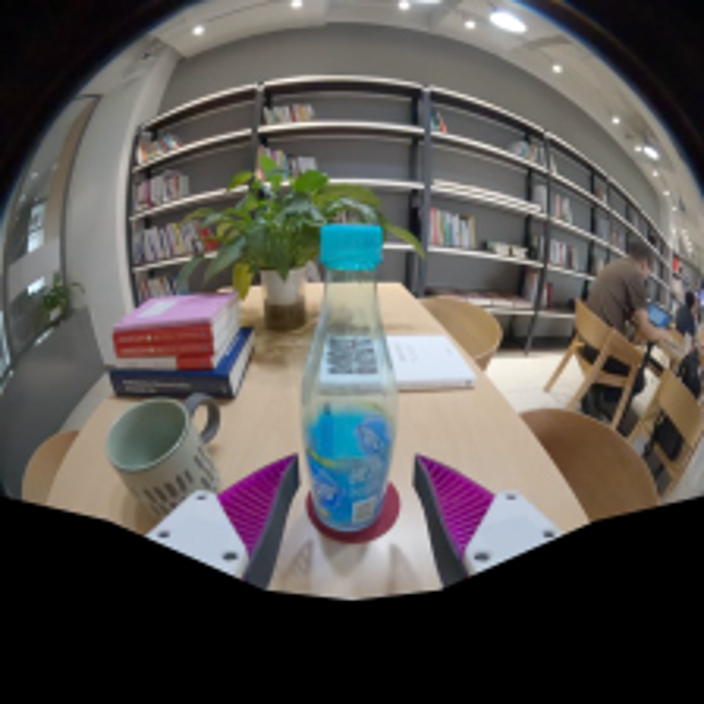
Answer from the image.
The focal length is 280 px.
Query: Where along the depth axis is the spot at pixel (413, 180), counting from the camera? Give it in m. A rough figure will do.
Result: It's about 1.64 m away.
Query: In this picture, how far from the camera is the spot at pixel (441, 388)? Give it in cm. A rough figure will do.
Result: About 40 cm from the camera.
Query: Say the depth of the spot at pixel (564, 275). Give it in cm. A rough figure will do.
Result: 201 cm or so.
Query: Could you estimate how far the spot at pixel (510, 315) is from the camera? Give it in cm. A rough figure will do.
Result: The depth is 219 cm.
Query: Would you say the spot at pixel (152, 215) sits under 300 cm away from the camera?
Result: yes
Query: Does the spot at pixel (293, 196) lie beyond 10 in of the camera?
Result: yes
